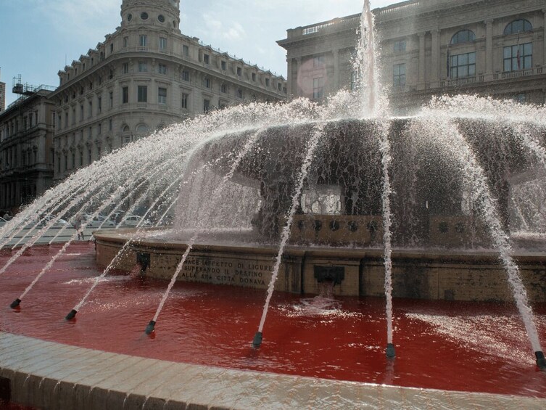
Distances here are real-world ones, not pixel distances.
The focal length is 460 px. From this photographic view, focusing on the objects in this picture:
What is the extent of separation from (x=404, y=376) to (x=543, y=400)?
101cm

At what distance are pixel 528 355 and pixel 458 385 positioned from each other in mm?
1104

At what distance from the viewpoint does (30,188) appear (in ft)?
226

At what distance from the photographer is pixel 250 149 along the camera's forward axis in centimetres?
937

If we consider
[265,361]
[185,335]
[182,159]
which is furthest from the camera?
[182,159]

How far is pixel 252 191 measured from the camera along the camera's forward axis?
618 inches

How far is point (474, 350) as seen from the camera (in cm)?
413

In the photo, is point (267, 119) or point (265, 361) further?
point (267, 119)

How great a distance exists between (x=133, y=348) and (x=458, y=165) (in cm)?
751

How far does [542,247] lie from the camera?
8125mm

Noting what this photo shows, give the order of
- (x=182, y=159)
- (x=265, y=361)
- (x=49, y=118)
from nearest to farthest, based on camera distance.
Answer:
(x=265, y=361)
(x=182, y=159)
(x=49, y=118)

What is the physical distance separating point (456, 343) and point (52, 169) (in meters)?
72.4

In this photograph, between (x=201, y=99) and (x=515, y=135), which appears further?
(x=201, y=99)

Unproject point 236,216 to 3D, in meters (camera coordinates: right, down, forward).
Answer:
(-1.30, 0.42, 16.34)

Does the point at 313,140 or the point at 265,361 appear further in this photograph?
the point at 313,140

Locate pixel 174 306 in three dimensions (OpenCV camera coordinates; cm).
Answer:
(-125, 129, 577)

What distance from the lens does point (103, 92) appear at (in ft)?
174

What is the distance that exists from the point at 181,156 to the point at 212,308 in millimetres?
9227

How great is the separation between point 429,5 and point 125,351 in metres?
42.8

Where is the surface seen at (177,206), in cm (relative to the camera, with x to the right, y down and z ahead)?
(-300, 5, 1425)

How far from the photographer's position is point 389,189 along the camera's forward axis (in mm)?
8656

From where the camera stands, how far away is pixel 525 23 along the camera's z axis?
3719 cm

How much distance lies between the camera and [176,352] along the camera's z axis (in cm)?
399
